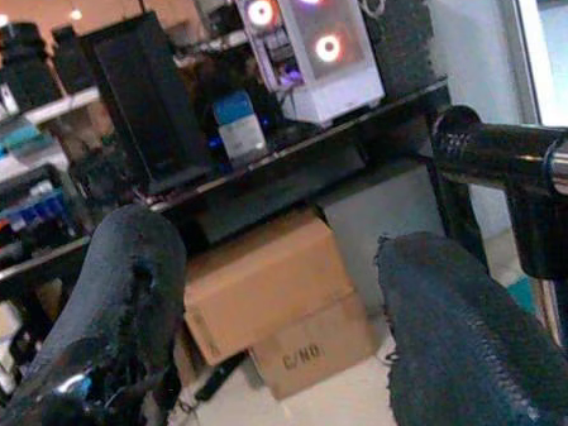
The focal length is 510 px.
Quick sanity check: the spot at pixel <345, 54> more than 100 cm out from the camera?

Yep

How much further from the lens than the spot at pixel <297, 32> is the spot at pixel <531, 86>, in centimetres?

32 cm

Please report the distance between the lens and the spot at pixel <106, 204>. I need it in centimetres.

130 cm

